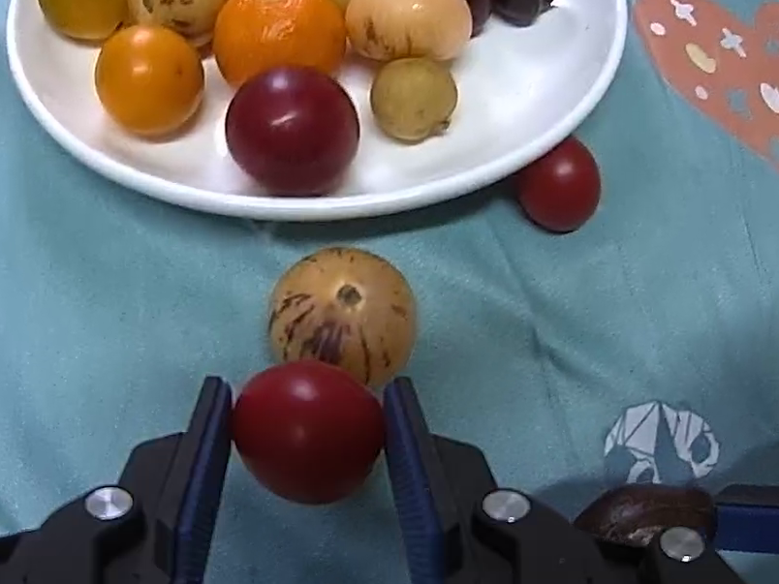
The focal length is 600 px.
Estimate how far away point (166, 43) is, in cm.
18.5
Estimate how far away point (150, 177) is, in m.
0.167
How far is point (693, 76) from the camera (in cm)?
22.4
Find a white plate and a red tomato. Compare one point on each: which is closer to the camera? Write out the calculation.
White plate: pixel (527, 82), depth ≈ 20.9 cm
Red tomato: pixel (306, 428), depth ≈ 11.0 cm
Depths: 11.0 < 20.9
Closer to the camera: red tomato
